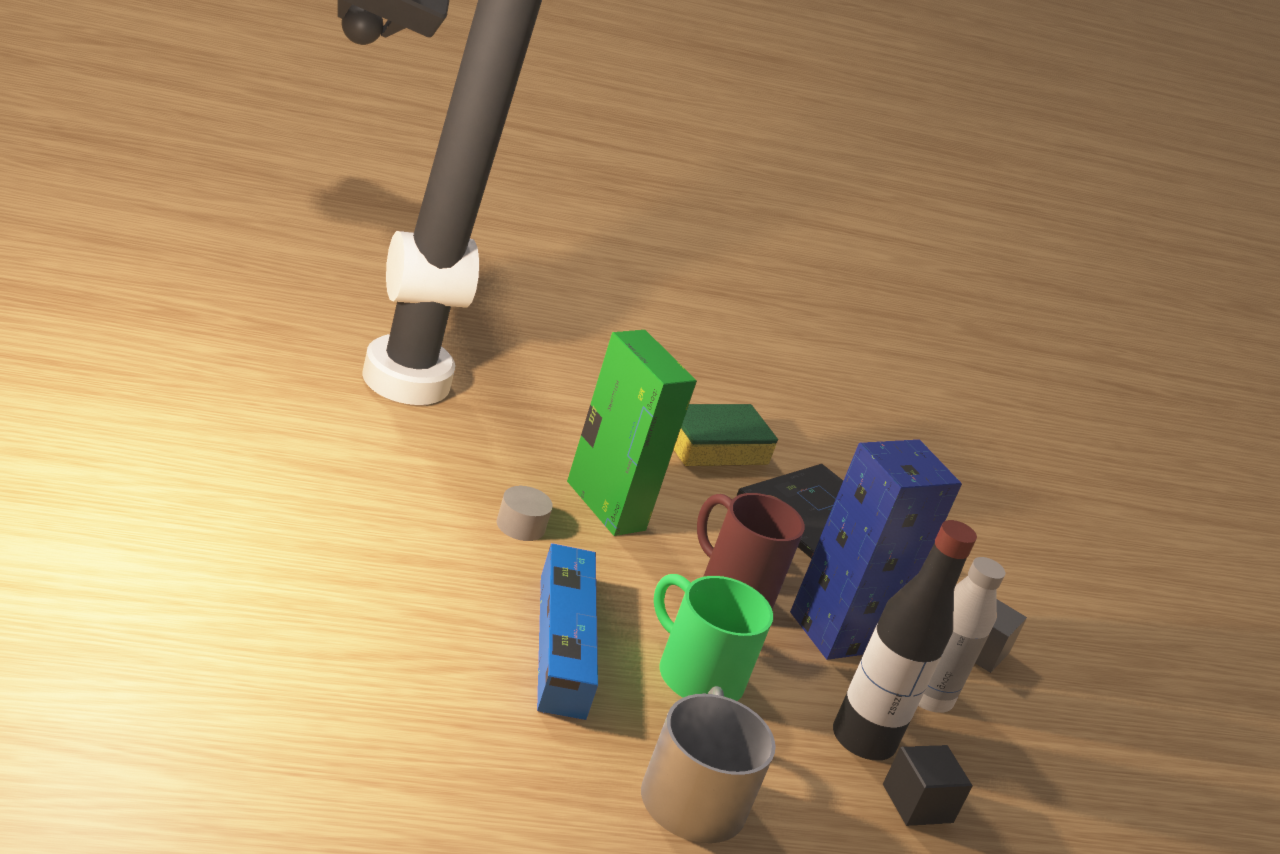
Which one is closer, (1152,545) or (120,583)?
(120,583)

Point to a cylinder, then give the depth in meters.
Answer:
[524,513], 1.565 meters

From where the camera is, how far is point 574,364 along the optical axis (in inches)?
74.25

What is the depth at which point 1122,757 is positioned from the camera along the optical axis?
155.0 cm

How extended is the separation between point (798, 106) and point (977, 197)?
0.35 metres

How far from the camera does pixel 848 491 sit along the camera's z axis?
4.963 feet

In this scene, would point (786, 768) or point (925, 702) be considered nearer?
point (786, 768)

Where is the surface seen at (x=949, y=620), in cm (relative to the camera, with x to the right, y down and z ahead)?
(25.8, 16.1, 138.5)

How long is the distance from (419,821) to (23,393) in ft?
2.01

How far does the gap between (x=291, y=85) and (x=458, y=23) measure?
0.47 m

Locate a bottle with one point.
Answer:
(966, 633)

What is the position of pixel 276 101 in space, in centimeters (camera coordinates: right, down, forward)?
(-49.5, -44.3, 226.5)

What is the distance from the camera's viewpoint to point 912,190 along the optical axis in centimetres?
263.8

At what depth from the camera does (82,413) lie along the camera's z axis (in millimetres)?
1559

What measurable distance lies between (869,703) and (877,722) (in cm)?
1.9

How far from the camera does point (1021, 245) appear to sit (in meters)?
2.57

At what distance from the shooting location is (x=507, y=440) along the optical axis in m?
1.72

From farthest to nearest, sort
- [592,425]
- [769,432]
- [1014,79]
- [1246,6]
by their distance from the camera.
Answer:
[1246,6]
[1014,79]
[769,432]
[592,425]

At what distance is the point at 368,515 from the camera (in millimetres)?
1547
